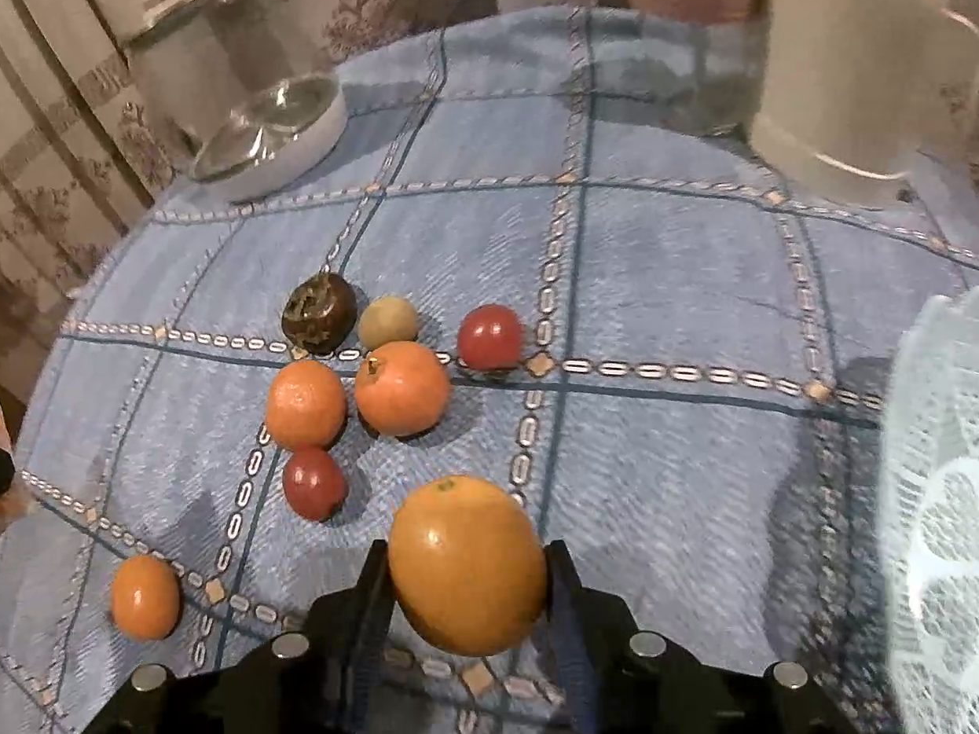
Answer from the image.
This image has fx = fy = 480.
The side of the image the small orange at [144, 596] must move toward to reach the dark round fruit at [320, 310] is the right.
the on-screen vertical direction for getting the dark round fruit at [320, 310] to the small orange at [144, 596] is down
